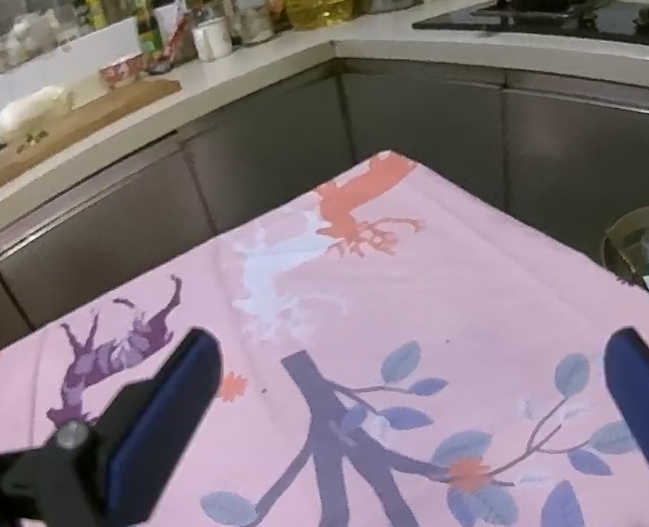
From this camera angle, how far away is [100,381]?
0.422 meters

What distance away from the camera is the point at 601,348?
1.037 feet

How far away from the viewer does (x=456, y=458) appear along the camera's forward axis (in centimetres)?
29.0

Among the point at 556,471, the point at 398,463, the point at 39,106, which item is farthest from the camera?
the point at 39,106

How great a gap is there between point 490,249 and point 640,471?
0.837 ft

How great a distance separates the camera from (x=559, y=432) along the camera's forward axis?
28.1cm

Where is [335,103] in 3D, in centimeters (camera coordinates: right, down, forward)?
(1.8, -33.7, 95.8)

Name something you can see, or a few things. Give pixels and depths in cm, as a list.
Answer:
- worktop [481,307]: 38.6 cm

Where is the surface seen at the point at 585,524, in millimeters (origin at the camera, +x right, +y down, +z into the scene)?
(151, 170, 227)

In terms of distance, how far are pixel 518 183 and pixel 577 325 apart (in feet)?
1.544

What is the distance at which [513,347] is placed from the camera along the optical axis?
34.4 cm

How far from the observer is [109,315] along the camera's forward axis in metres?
0.507

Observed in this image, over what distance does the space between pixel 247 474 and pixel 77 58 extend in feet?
3.614

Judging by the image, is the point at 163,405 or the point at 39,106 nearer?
the point at 163,405

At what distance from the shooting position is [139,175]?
0.724m

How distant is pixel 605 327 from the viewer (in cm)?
32.7

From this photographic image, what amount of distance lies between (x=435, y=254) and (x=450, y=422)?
0.188 metres

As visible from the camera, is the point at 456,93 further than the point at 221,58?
No
